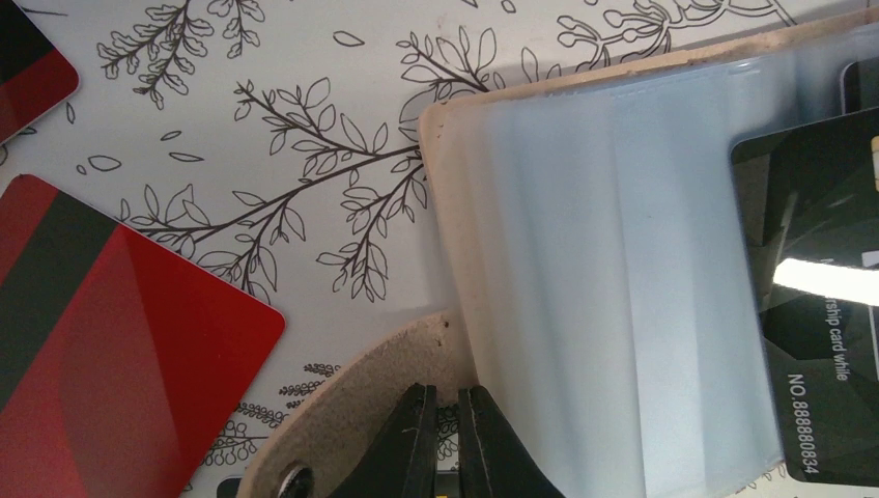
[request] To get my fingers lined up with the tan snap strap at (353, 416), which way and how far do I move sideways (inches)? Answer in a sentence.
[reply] Laterally, the tan snap strap at (353, 416) lies away from the gripper tips by 0.8 in to the left.
